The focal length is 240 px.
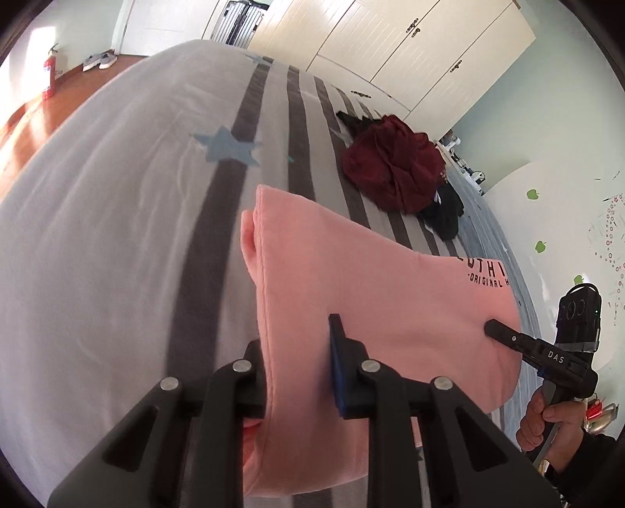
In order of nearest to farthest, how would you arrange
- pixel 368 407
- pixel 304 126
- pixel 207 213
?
pixel 368 407 → pixel 207 213 → pixel 304 126

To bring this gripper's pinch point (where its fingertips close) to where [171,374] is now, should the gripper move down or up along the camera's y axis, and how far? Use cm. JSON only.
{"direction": "down", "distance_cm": 5.8}

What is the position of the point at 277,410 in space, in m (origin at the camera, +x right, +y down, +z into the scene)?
(-0.011, 0.061, 0.079)

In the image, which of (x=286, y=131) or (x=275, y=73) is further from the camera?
(x=275, y=73)

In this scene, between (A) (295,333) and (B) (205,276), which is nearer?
(A) (295,333)

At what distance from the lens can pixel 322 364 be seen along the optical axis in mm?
99

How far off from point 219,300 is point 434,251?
431mm

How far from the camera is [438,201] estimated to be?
21.30 inches

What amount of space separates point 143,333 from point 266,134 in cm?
34.9

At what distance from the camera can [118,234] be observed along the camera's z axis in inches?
6.89

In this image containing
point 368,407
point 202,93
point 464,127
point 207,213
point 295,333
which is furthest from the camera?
point 464,127

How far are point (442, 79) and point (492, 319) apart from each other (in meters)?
1.765

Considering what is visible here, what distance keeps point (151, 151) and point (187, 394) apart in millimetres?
296

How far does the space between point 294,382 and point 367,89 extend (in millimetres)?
1698

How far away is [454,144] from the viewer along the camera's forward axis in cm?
148.1

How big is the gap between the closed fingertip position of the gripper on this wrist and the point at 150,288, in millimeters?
140

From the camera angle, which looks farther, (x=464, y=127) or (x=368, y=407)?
(x=464, y=127)

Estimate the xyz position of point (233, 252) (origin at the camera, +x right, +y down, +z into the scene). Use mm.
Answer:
(-72, -2, 229)

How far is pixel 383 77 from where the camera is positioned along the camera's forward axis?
46.78 inches

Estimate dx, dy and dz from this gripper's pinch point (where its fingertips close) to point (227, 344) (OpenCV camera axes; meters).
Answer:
(-0.066, 0.040, 0.051)

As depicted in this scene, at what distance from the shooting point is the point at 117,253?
168 millimetres

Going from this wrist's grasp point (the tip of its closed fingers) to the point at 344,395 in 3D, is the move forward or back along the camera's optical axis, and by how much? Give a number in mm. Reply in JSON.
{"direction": "back", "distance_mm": 59}

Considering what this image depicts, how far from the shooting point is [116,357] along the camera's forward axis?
0.129 meters

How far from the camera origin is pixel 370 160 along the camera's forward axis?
454mm

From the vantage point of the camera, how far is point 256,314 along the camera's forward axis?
0.207m

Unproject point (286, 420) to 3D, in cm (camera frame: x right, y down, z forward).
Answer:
(-0.8, 6.6, 7.9)

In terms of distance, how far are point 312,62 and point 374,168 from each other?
3.974ft
